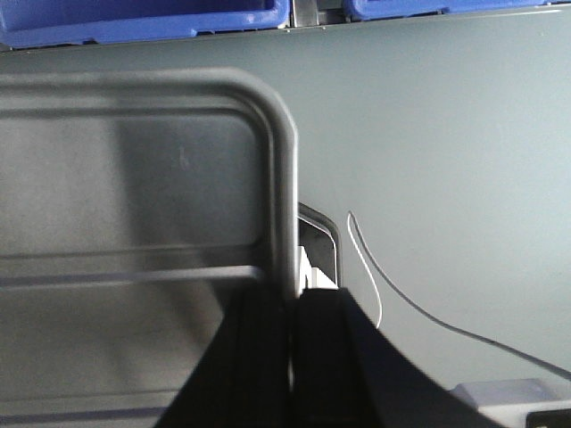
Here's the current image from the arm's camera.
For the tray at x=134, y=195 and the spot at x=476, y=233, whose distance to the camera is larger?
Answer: the spot at x=476, y=233
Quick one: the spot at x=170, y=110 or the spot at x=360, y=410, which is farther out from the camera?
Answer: the spot at x=170, y=110
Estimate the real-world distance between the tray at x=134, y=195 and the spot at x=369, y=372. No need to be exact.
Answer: roughly 0.08 m
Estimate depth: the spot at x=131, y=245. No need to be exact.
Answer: roughly 0.13 m
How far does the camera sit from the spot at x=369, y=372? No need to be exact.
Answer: roughly 0.08 m
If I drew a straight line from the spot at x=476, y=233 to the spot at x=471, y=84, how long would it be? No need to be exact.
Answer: roughly 0.33 m
